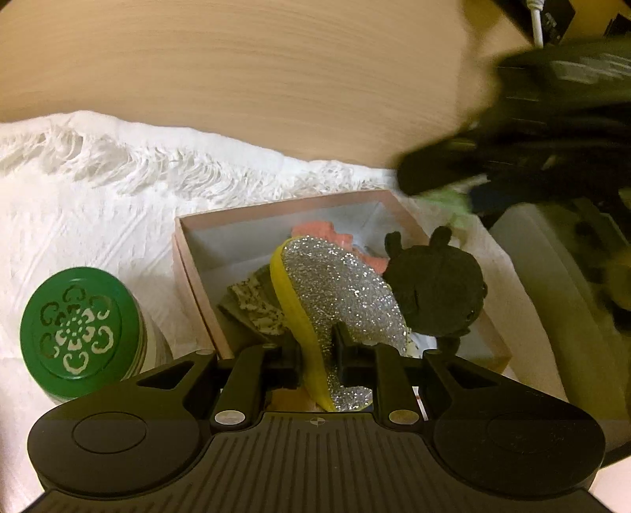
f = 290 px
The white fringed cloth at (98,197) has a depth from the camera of 6 inches.
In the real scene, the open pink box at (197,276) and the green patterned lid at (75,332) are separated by 3 inches, point to point.
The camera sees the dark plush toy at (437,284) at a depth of 7 inches.
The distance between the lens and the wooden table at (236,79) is 7 inches.
